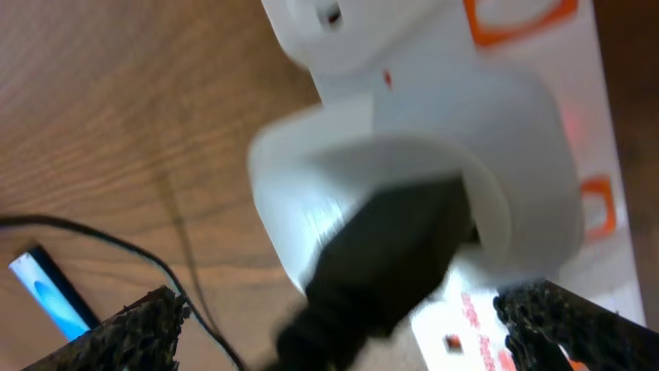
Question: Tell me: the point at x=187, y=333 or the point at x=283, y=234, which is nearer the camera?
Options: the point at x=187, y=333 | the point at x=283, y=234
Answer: the point at x=283, y=234

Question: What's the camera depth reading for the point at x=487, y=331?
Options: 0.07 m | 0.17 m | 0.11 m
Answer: 0.11 m

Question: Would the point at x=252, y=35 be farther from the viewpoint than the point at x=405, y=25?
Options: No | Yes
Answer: Yes

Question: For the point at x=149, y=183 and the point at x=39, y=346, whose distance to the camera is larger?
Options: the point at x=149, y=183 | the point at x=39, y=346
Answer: the point at x=39, y=346

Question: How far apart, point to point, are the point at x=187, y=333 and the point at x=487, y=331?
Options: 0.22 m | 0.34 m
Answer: 0.22 m

